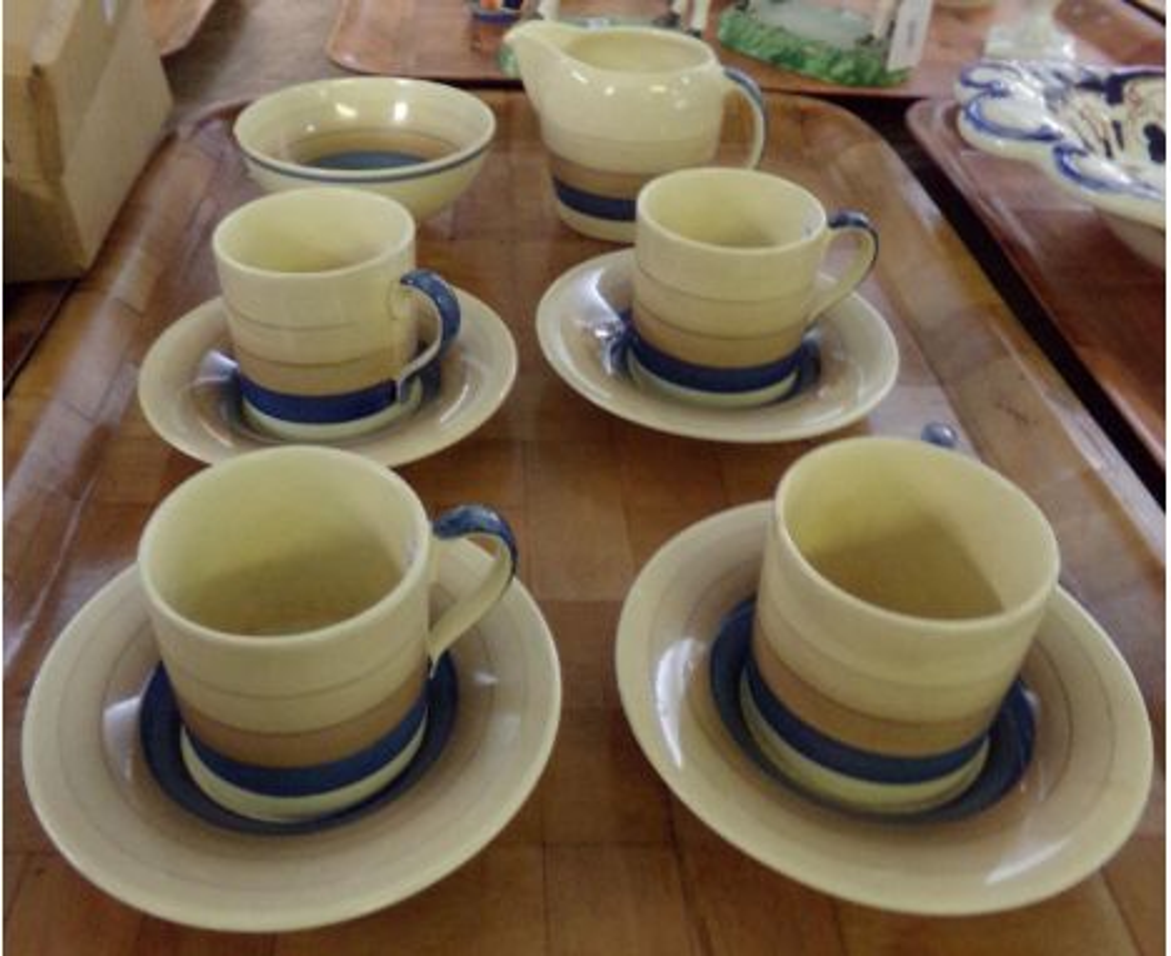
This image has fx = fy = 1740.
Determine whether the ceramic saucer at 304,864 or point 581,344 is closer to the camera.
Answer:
The ceramic saucer at 304,864, it seems.
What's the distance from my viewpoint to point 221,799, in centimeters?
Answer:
38.9 centimeters.
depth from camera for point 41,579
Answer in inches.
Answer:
17.9 inches from the camera.
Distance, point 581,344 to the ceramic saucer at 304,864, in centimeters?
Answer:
The distance is about 22.2 centimeters.
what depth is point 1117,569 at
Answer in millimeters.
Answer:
Somewhere near 473 millimeters.
